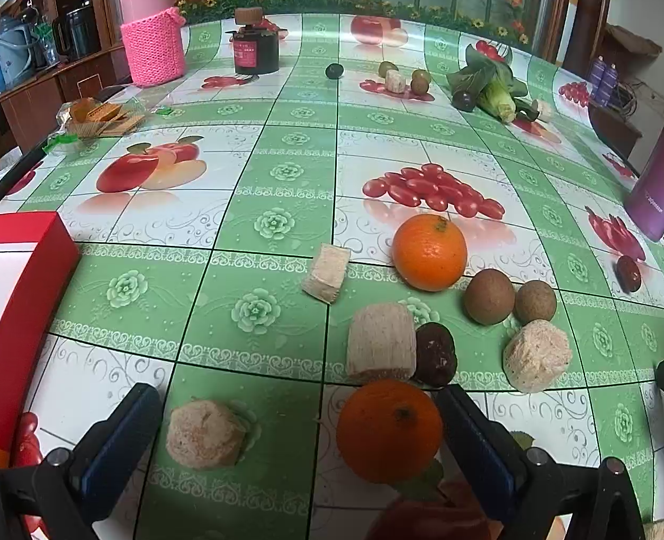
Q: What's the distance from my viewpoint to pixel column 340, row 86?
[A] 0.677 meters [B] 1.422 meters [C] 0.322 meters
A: [C] 0.322 meters
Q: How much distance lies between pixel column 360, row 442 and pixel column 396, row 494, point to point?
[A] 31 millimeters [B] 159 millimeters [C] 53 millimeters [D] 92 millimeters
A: [A] 31 millimeters
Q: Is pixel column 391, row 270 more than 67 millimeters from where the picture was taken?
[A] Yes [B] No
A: [A] Yes
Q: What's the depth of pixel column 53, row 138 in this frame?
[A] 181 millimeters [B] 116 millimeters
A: [A] 181 millimeters
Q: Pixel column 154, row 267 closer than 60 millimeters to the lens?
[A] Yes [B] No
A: [B] No
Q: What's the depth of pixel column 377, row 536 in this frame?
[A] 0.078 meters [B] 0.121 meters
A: [A] 0.078 meters
